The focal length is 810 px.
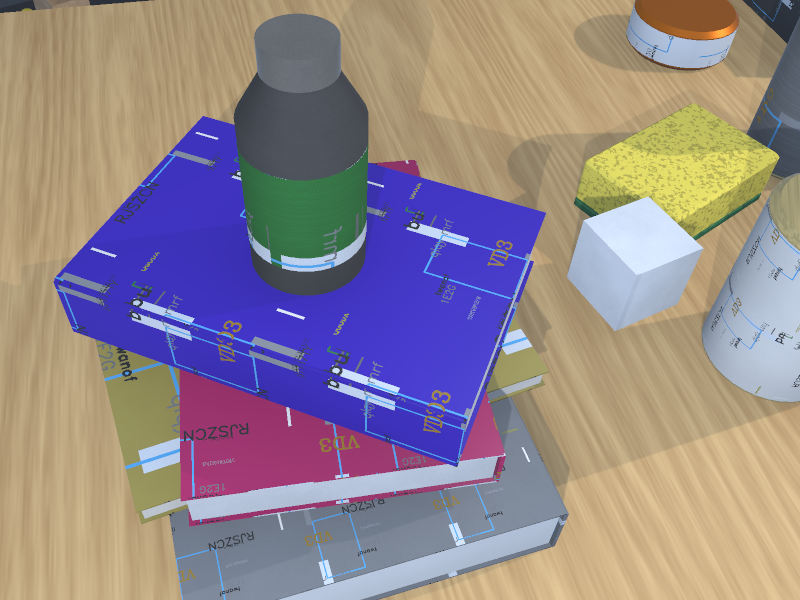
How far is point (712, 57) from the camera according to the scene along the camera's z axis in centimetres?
65.7

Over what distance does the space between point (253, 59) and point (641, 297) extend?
14.41 inches

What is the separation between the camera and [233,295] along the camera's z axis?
34.6 centimetres

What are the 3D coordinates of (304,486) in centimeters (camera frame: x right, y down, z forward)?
(-3.9, 7.7, 33.4)

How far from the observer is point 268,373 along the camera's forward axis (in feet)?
1.11

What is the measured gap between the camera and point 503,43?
68.1cm

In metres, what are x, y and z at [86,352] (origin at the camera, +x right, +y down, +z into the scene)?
(-0.174, 0.029, 0.451)

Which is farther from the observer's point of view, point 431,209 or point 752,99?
point 752,99

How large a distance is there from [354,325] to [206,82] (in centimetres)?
36.0

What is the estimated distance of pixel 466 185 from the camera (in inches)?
22.02

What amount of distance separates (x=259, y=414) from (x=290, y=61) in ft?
0.49

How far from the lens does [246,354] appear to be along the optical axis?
333 mm

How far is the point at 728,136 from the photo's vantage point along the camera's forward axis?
1.792 feet

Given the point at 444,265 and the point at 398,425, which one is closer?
the point at 398,425

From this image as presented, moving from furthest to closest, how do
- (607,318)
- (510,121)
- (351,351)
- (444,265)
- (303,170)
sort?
(510,121), (607,318), (444,265), (351,351), (303,170)

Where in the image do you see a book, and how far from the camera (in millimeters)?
(328, 347), 330 millimeters

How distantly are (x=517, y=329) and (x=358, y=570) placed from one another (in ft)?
0.48

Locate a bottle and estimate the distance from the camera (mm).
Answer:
[303, 158], 292 mm

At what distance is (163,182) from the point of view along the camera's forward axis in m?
0.39
